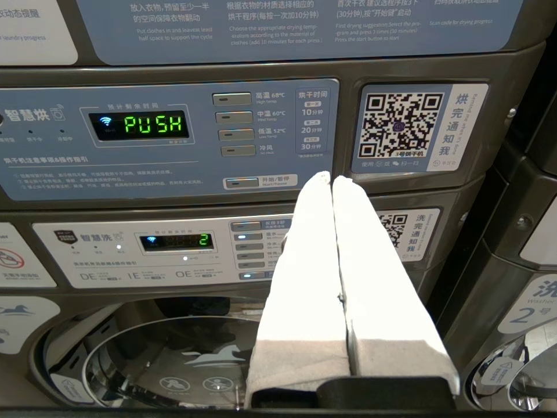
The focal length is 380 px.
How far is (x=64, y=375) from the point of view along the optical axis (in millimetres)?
627

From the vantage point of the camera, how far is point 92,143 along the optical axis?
300mm

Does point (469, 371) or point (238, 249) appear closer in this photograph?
point (238, 249)

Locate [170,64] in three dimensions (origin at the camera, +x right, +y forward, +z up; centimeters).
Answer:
(-7.3, 25.9, 9.7)

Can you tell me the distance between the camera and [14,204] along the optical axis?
350 millimetres

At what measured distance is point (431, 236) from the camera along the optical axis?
41.6cm

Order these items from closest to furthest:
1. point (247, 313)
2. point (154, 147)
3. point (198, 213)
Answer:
1. point (154, 147)
2. point (198, 213)
3. point (247, 313)

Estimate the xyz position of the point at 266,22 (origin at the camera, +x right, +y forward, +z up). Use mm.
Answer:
(-9, 241, 118)

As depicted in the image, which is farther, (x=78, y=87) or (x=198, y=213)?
(x=198, y=213)

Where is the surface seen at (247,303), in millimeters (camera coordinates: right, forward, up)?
(-42, 497, -123)

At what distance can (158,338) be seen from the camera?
1.920ft

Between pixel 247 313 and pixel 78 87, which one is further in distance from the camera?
pixel 247 313

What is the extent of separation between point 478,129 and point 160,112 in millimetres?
261

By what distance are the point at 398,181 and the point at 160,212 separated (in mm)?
223

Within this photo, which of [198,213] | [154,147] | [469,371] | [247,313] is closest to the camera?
[154,147]

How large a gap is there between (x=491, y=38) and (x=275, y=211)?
0.22m

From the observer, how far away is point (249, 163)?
0.32 meters

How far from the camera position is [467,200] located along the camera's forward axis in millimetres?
395

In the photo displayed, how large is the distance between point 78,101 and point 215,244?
0.582 ft

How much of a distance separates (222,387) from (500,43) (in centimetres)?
66.0

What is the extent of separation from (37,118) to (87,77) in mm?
57

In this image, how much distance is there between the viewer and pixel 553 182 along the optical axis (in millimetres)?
380

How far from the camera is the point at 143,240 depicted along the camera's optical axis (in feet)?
1.26
